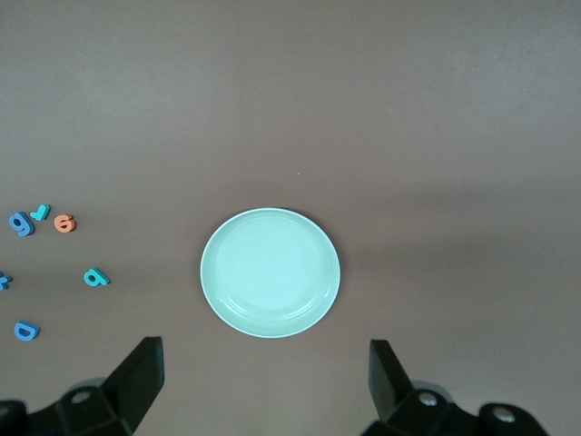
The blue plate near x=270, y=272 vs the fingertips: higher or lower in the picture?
higher
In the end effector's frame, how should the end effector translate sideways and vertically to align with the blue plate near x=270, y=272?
1.8 cm left / 5.9 cm down
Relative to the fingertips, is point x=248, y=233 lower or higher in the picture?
higher
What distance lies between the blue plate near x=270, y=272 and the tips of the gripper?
35.7 cm
